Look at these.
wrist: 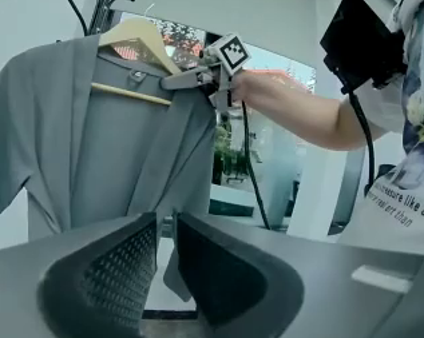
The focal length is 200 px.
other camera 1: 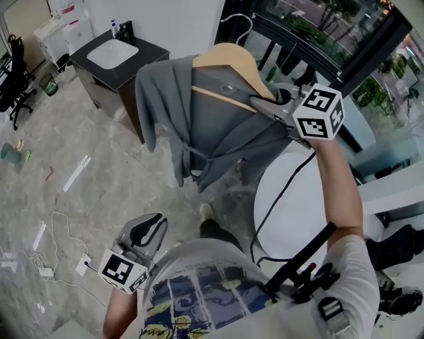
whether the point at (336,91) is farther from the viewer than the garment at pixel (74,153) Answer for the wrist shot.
Yes.
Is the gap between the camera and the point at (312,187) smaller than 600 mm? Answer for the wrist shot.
No.
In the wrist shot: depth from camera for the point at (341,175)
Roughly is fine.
Seen from the camera, the point at (341,175) lies at a depth of 1365 mm.
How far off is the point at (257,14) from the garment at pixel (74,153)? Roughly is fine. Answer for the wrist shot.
The point at (257,14) lies at a distance from the garment at pixel (74,153) of about 1384 mm.
